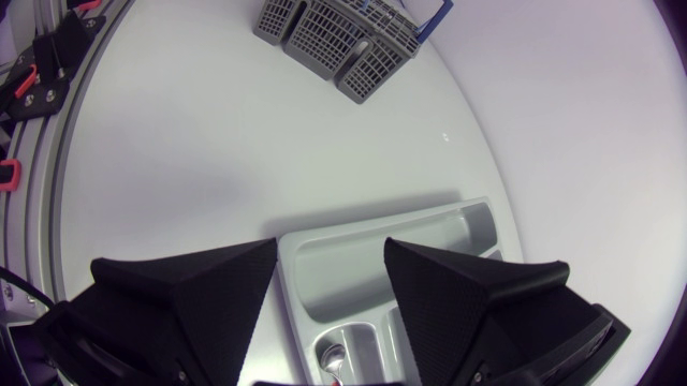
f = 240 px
* **estimated 3D distance, point column 403, row 53 to point column 378, row 245 (inches):** 9
* **estimated 3D distance, point column 266, row 24 to point column 279, row 69 (inches):** 3
* **estimated 3D distance, point column 261, row 293 to point column 362, row 42 (inches):** 12
